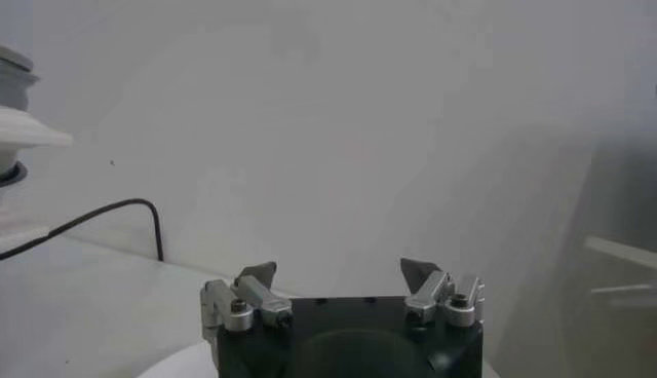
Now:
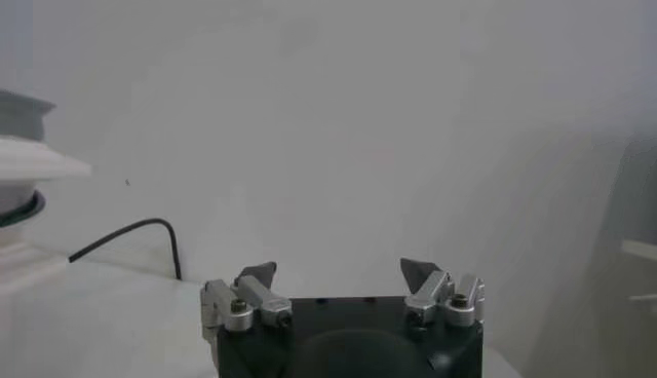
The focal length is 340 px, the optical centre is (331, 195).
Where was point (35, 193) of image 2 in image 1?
[17, 164]
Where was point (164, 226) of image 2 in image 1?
[148, 207]
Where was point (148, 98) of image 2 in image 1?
[135, 79]
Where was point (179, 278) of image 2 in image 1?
[161, 260]
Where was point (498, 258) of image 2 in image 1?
[471, 251]
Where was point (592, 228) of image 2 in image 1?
[561, 226]
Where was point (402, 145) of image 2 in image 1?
[384, 138]
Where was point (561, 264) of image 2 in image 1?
[530, 259]
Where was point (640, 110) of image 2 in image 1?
[610, 115]
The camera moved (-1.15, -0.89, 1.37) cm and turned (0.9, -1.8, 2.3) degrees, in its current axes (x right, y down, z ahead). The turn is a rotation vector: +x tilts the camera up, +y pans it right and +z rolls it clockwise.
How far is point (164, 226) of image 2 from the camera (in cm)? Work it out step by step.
Same point in image 1: (148, 207)
Lens distortion: small
Without the rotation = (148, 207) rotated by (-0.9, 1.8, -2.3) degrees = (162, 219)
Shift in y = 219 - 226 = -7 px, too small to triangulate
Depth by eye ≈ 49.1 cm
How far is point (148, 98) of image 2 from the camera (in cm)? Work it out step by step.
Same point in image 1: (135, 79)
Lens distortion: small
Without the rotation = (135, 79) rotated by (-0.9, 1.8, -2.3) degrees = (146, 94)
Shift in y = 94 - 98 = -4 px, too small to triangulate
Depth by eye ≈ 48.6 cm
